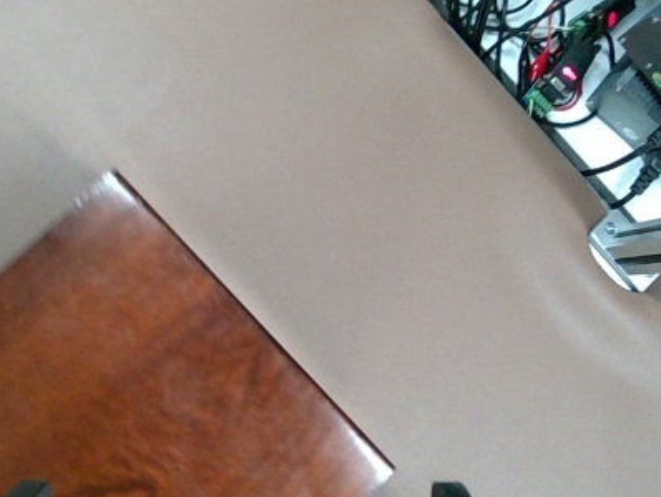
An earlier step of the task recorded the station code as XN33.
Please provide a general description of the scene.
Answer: A plain beige surface fills much of the view, with a glossy reddish-brown panel at the lower left. In the upper right corner, there are electronic components, black cables and a silver metal bracket. Small dark tips are visible along the bottom edge.
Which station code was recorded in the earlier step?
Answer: XN33
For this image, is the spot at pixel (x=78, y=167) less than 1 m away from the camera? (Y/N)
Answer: Y
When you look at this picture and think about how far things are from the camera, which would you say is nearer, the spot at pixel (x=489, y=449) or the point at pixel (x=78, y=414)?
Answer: The spot at pixel (x=489, y=449) and the point at pixel (x=78, y=414) differ in depth, and the closer of them is the point at pixel (x=78, y=414).
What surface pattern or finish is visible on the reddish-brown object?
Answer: It has a glossy finish with darker, wood-like mottling.
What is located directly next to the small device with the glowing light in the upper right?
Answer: Cables and a grey metallic unit
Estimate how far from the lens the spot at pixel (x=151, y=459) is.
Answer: The spot at pixel (x=151, y=459) appears at a camera distance of 0.377 m.
